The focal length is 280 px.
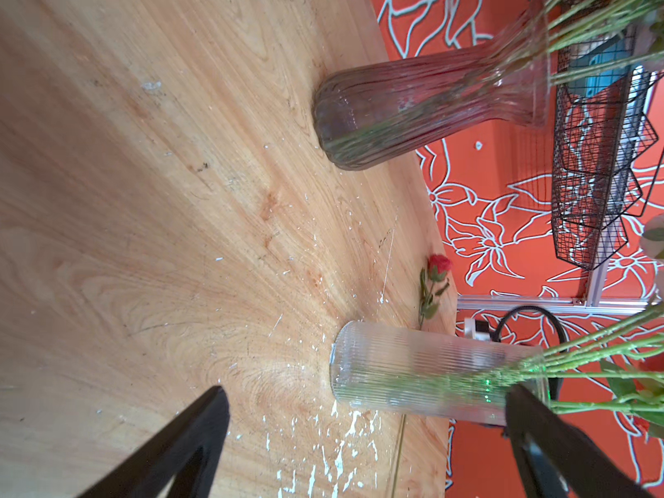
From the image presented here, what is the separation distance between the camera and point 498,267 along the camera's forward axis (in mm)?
827

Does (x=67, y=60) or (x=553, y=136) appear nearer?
(x=67, y=60)

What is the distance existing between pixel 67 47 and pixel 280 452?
28.0 centimetres

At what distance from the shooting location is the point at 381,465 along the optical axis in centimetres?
39.6

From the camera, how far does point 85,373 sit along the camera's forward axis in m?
0.15

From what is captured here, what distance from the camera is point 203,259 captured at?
197 millimetres

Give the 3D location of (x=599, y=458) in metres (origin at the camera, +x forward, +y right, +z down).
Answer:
(0.057, 0.060, 0.044)

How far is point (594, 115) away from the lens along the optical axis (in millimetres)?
459

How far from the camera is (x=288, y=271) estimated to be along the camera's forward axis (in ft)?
0.86

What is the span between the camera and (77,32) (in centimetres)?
15.0

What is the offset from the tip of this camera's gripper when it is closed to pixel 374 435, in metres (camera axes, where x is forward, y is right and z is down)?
(0.288, 0.050, 0.188)

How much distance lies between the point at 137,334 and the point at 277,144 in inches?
6.72

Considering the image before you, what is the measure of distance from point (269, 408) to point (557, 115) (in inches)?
25.43

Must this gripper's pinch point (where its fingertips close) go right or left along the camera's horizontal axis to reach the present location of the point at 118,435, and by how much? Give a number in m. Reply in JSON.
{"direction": "left", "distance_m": 0.117}

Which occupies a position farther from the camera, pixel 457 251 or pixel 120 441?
pixel 457 251

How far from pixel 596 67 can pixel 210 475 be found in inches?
14.50

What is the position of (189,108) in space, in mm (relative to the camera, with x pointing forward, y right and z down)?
(194, -92, -87)

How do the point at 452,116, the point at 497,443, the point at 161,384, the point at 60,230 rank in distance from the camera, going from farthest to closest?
the point at 497,443 > the point at 452,116 > the point at 161,384 > the point at 60,230

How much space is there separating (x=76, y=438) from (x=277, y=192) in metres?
0.18

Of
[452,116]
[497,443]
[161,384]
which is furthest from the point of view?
[497,443]

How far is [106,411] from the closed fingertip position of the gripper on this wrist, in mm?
136

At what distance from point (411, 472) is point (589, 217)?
0.65m

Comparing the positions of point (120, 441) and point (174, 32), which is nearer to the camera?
point (120, 441)

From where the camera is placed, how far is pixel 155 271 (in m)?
0.17

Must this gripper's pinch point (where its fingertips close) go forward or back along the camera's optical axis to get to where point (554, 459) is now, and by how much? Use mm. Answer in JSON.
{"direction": "back", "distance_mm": 31}

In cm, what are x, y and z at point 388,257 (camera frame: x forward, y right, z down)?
(45.3, 9.6, 1.3)

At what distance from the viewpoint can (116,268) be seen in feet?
0.52
